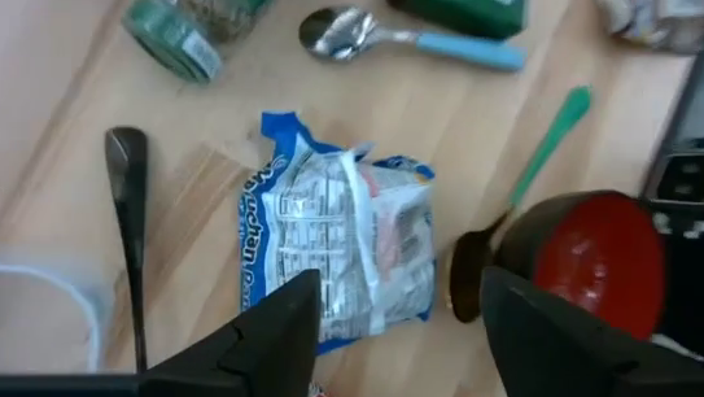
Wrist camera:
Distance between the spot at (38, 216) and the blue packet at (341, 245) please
14 cm.
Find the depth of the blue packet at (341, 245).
19 cm.
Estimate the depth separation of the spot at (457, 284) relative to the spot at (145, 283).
3 cm.
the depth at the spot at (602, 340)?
7 cm.
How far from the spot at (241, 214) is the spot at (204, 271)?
4 cm.
